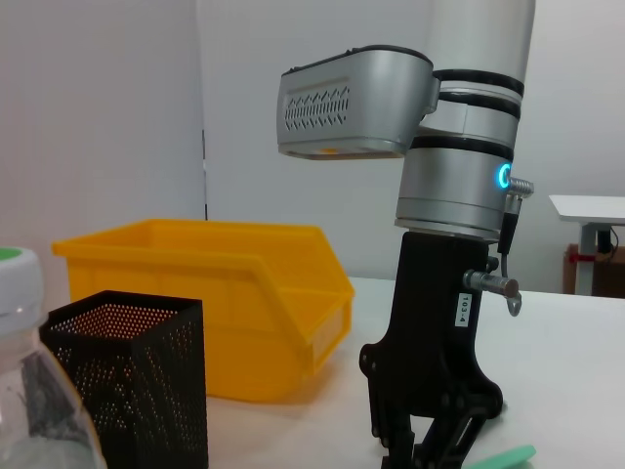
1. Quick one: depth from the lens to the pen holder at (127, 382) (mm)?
about 297 millimetres
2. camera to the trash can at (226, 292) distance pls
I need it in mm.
about 440 millimetres
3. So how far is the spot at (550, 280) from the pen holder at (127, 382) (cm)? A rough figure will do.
about 254 centimetres
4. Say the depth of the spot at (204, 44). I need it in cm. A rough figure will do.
about 86 centimetres
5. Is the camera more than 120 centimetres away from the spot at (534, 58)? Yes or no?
yes
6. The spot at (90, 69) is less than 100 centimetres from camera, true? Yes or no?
yes
